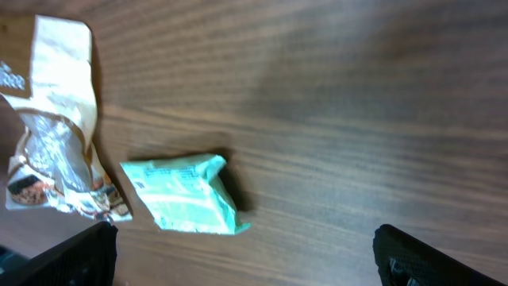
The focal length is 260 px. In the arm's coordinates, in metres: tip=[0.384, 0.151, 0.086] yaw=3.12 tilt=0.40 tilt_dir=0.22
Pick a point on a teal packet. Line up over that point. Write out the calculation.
Teal packet: at (178, 187)
Spot straight below the gripper: (305, 130)
Error right in the image ≈ -0.091 m
Error up in the image ≈ -0.059 m
Image right, in the arm's axes = (cos(yaw), sin(yaw)) = (cos(3.12), sin(3.12)) = (-1.000, 0.022)
Image up, in the arm's axes = (-sin(yaw), cos(yaw)) = (-0.022, -1.000)
Move = error right × image right + error up × image up = -0.091 × (-1.000, 0.022) + (-0.059) × (-0.022, -1.000) = (0.092, 0.057) m
Goal = tip + move = (0.384, 0.151) + (0.092, 0.057) = (0.476, 0.208) m
Length of the move = √(0.092² + 0.057²) = 0.108 m
Already lined up (within 0.02 m)? 0.108 ≥ 0.02, so no
